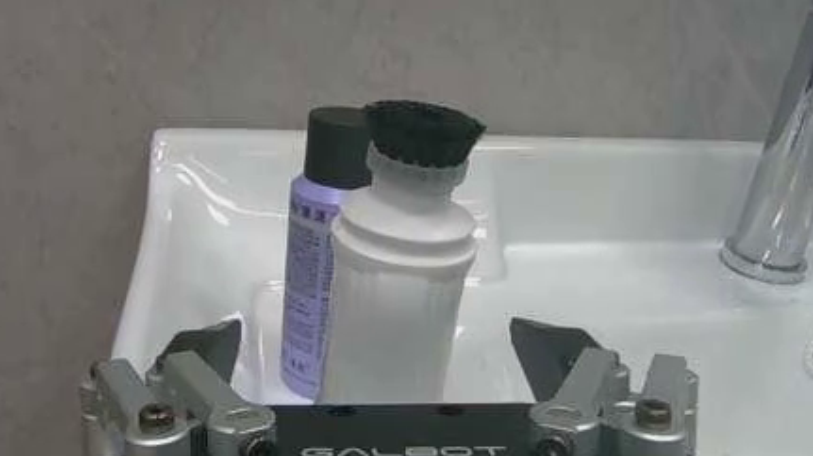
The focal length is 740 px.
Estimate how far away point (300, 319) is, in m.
0.299
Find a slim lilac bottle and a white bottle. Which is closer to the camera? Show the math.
Slim lilac bottle: at (310, 276), depth ≈ 29.2 cm
White bottle: at (393, 276), depth ≈ 18.5 cm
Depths: 18.5 < 29.2
Closer to the camera: white bottle
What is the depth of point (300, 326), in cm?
29.9
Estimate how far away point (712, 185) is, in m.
0.486
